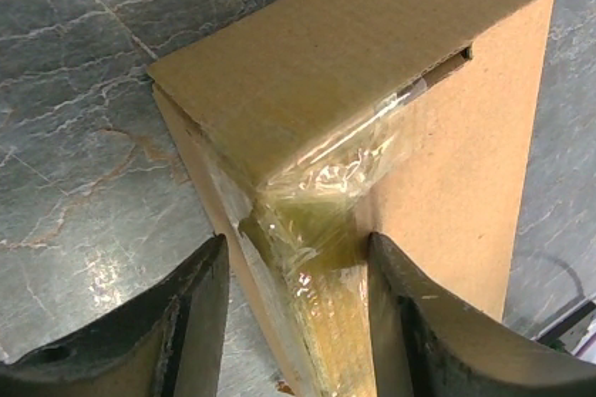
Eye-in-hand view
lateral correction for the box near (366,104): right
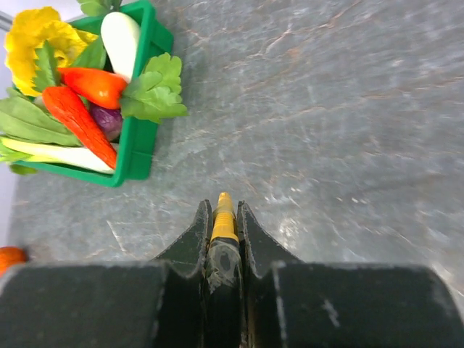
lateral correction for the green vegetable tray near (138,137): left
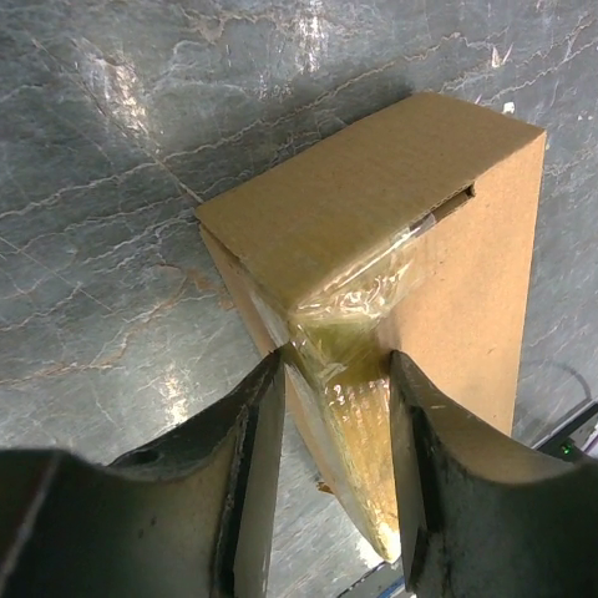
lateral correction for the box near (386,239): right
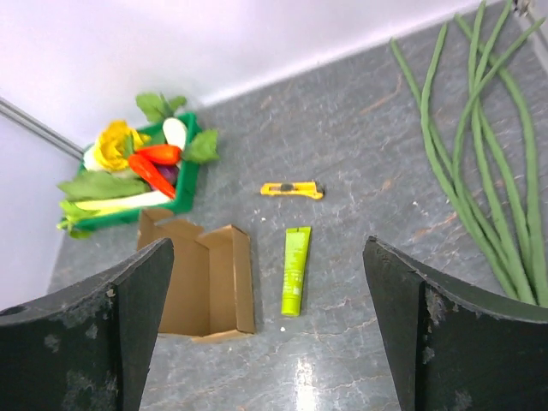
lateral correction for the lime-green tube near (297,237): right
